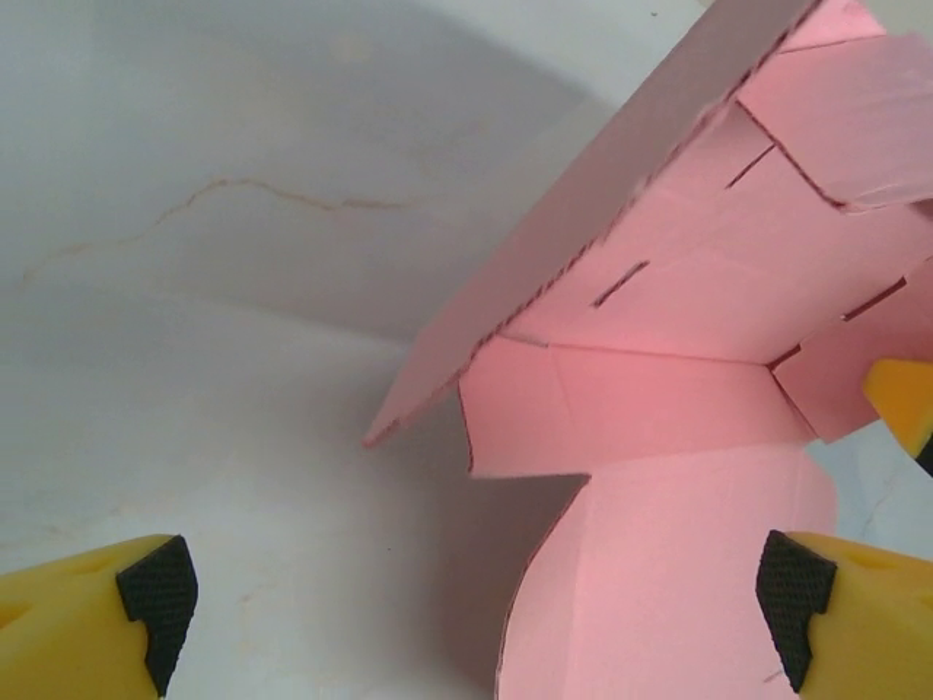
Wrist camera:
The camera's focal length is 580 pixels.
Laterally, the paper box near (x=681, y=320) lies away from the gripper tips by 0.066 m right.
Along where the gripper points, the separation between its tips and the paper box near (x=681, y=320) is 0.099 m.
